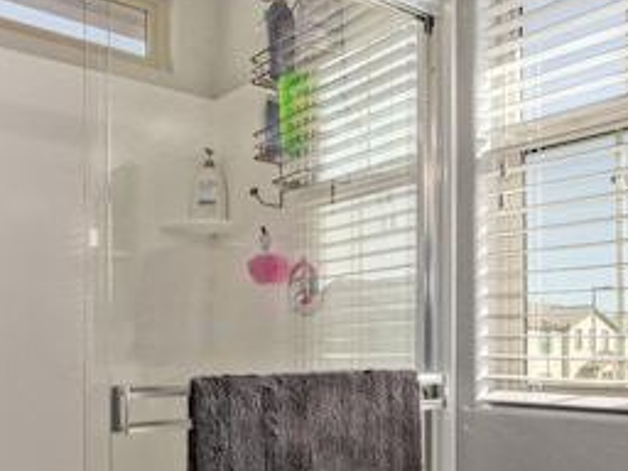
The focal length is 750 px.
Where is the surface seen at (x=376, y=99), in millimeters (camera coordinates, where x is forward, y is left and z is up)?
(1757, -143, 300)

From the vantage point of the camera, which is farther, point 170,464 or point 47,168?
point 47,168

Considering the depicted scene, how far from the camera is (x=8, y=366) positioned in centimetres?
208

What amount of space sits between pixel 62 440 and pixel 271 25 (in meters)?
1.31

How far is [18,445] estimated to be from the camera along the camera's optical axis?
81.6 inches

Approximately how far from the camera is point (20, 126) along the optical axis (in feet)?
7.16

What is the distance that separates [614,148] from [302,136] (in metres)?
0.63

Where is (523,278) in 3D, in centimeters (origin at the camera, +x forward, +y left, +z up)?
(164, -46, -10)

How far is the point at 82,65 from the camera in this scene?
229 cm

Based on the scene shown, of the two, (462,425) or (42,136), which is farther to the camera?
(42,136)

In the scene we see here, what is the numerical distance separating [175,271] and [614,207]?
2.86ft

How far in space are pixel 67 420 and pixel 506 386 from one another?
1277 mm

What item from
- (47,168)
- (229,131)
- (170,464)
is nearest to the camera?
(170,464)

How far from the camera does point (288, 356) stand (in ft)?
4.99

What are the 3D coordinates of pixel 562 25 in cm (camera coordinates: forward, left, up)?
(161, -51, 42)

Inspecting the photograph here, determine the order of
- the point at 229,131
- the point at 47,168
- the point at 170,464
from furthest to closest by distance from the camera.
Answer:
the point at 47,168, the point at 229,131, the point at 170,464

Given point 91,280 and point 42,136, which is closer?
point 91,280

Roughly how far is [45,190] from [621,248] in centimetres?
156

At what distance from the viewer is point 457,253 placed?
5.66ft

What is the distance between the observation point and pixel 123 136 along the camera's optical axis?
1481 mm

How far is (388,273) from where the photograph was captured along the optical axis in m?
1.70

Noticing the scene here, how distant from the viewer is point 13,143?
2166 millimetres

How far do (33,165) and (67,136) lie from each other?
0.44 ft
